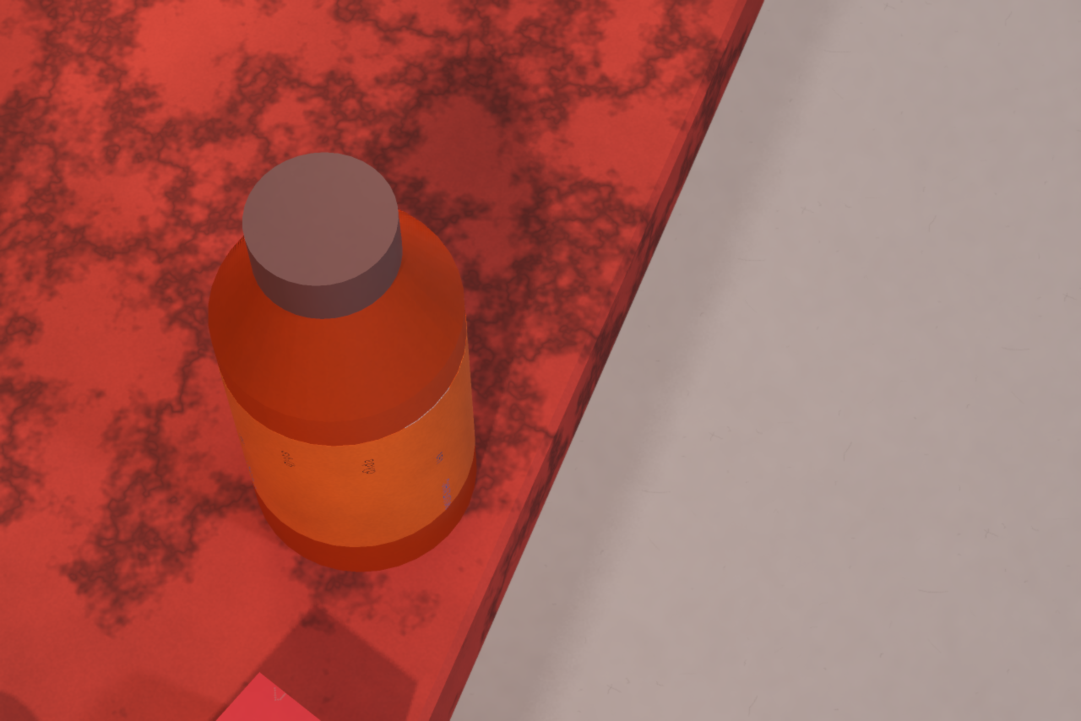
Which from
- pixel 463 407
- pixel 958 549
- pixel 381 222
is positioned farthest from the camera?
pixel 958 549

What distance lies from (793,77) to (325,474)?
1156 mm

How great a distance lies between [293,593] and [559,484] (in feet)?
3.024

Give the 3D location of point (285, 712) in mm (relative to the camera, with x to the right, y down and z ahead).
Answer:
(-53, 73, 460)

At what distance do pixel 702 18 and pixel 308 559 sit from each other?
0.182m

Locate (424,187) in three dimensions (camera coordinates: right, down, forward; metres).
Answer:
(-0.030, -0.044, 0.562)

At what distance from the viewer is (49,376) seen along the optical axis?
0.537 metres

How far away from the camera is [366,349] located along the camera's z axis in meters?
0.436

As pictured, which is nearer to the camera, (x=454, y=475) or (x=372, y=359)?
(x=372, y=359)

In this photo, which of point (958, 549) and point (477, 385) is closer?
point (477, 385)

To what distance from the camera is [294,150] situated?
1.862 ft

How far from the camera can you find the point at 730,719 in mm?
1355

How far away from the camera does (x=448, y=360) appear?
450 mm

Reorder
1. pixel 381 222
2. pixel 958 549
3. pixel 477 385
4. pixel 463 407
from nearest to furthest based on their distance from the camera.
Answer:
pixel 381 222 → pixel 463 407 → pixel 477 385 → pixel 958 549

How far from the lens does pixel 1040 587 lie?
139.4 cm

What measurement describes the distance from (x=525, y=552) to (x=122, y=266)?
873 millimetres

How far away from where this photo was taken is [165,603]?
0.510 m

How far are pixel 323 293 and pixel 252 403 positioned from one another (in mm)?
40

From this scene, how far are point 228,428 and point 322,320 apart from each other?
4.24 inches

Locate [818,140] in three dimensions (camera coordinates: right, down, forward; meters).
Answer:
(0.195, -0.154, 1.552)

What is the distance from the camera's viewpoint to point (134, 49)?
0.583m

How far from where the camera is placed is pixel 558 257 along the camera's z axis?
55.2 cm

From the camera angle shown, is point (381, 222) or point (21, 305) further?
point (21, 305)
